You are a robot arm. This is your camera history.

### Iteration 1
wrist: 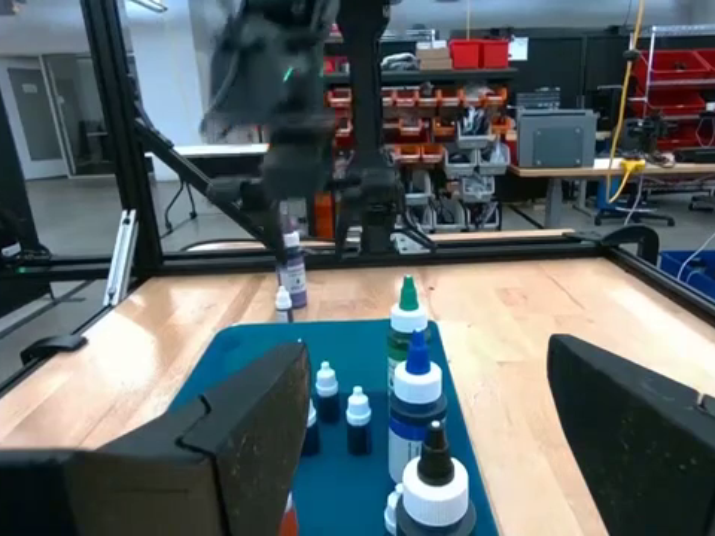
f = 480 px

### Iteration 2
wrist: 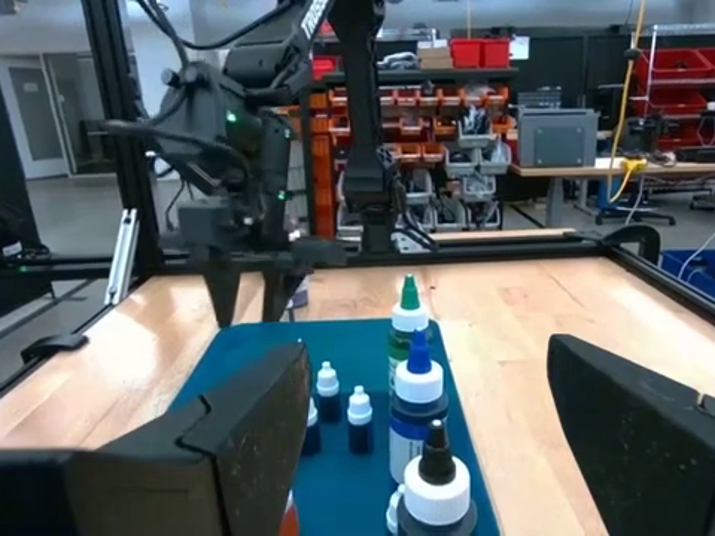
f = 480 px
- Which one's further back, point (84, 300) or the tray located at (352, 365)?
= point (84, 300)
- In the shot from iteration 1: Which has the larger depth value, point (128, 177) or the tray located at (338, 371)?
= point (128, 177)
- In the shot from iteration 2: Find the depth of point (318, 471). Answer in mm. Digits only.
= 345
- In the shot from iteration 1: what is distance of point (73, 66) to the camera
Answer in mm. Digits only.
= 4370
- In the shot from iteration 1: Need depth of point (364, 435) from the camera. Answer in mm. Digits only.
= 359
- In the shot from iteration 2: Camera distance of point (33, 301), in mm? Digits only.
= 2851
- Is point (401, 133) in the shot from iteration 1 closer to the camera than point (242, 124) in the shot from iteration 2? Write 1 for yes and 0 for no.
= 0
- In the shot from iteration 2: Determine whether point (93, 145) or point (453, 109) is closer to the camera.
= point (453, 109)
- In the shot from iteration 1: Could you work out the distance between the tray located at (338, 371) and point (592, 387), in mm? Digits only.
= 358
